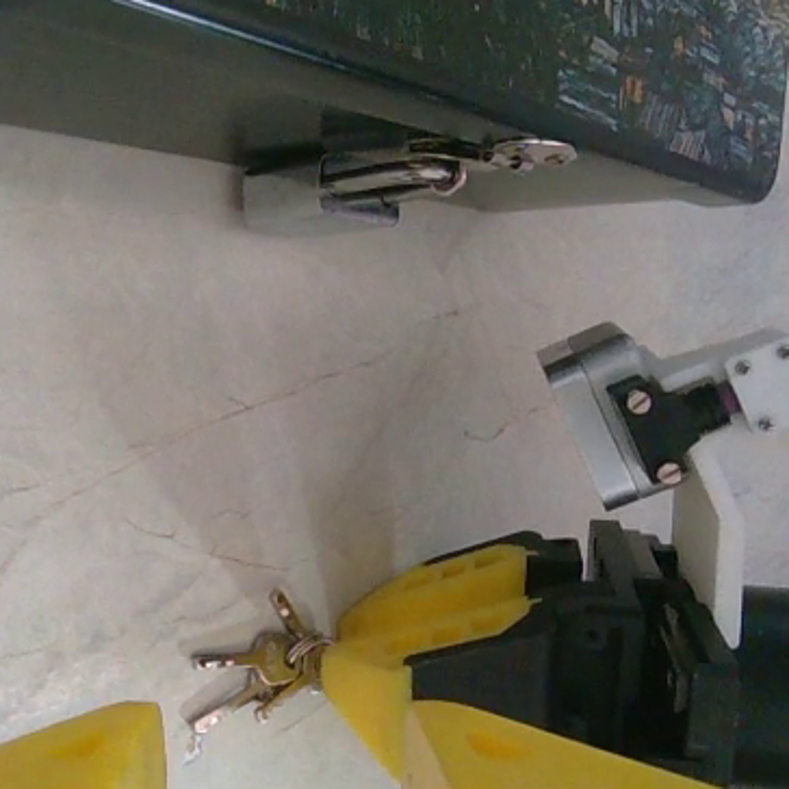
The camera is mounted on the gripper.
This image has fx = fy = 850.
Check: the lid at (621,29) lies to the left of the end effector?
Nope.

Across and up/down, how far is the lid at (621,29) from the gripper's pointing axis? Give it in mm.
right 69 and up 69

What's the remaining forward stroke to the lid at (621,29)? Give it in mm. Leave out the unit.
121

